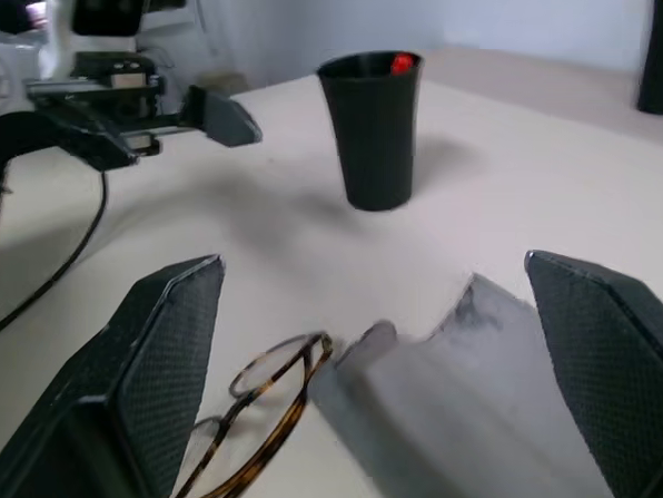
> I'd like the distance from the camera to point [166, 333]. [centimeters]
It's 6.9 centimeters away.
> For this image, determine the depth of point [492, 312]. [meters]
0.256 meters from the camera.
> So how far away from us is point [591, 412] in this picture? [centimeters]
Approximately 7.5 centimeters.
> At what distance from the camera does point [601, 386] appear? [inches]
I'd estimate 2.9 inches.
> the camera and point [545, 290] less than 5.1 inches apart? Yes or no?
Yes.
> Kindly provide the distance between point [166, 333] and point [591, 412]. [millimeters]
73 millimeters or so.
